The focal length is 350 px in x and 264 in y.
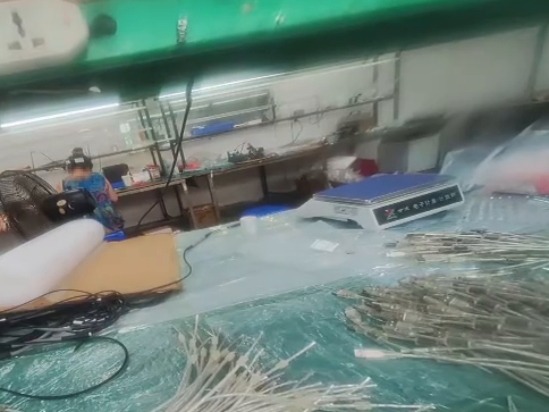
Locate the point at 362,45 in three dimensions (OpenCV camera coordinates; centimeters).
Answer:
(14.5, -40.6, 91.5)

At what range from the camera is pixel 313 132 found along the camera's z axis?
160.45 inches

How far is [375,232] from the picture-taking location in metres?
0.976

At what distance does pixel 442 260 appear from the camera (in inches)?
30.76

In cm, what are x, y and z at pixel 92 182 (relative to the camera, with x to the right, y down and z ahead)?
(-124.9, -25.1, 234.3)

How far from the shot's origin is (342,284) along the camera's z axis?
0.709 m

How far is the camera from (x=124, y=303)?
2.034 feet

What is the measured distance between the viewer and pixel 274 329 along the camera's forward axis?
539mm

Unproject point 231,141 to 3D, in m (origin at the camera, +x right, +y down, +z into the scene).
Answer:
(-0.437, -0.783, 3.678)

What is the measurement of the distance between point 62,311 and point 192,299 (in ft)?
0.872

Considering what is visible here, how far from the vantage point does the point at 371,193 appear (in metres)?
1.071

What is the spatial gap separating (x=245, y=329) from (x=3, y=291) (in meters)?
0.521

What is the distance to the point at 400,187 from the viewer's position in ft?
3.725

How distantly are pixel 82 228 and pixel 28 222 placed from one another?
34.6 centimetres

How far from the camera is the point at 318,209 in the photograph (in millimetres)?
1156
